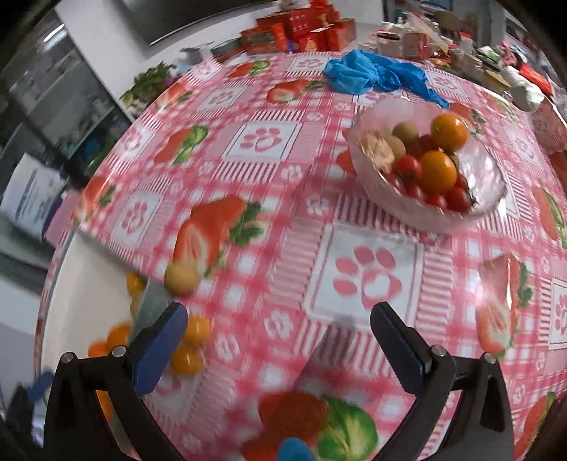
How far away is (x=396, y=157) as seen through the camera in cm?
13.3

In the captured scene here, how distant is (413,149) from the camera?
14.4 cm

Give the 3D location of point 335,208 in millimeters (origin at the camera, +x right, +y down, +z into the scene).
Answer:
(45, -27, 165)

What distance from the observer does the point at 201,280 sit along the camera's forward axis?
0.543ft

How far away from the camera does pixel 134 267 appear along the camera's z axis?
15.0cm

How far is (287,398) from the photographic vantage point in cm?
11.5

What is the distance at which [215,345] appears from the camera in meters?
0.140

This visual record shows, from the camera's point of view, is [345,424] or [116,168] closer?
[345,424]

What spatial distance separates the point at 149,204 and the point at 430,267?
288 mm

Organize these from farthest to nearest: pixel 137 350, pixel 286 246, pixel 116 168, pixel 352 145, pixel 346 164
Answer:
pixel 116 168, pixel 346 164, pixel 286 246, pixel 352 145, pixel 137 350

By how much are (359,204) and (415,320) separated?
0.316 feet

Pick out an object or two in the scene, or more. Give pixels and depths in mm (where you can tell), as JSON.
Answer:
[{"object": "small oranges", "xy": [187, 361], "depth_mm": 123}, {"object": "fruit bowl", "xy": [425, 213], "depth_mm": 102}, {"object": "tray", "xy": [89, 284]}]

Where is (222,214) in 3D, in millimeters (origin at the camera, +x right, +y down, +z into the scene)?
(-49, -25, 188)

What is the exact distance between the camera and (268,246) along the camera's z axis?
0.164m

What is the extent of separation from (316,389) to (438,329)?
90mm

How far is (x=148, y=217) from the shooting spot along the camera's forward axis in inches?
8.51

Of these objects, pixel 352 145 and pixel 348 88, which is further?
pixel 348 88

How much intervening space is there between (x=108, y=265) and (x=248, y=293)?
18.3cm
